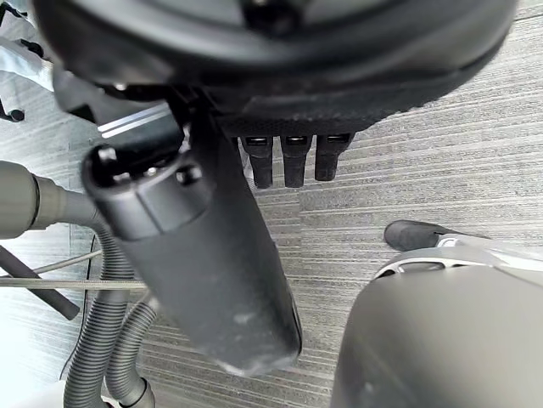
1. Is pixel <397, 357> nearer than 40 millimeters to the camera or not? Return a boolean.
false
2. distance camera pixel <435, 163>
I need it in millimeters. Leave out the unit.
553
3. How far into the scene is pixel <258, 226>, counting from the camera (millimeters)? Leave out the unit.
74
4. I want the depth gap: how far behind pixel <39, 15> is pixel <523, 390> (millimeters)? Leave out the unit.
35
5. Along the viewing direction, how far away is pixel <398, 44> (millimeters)? Leave out the unit.
43
6. How far apart are pixel <398, 44> and pixel <39, 15> in real space, point to point (millimeters)? Leave out the unit.
59
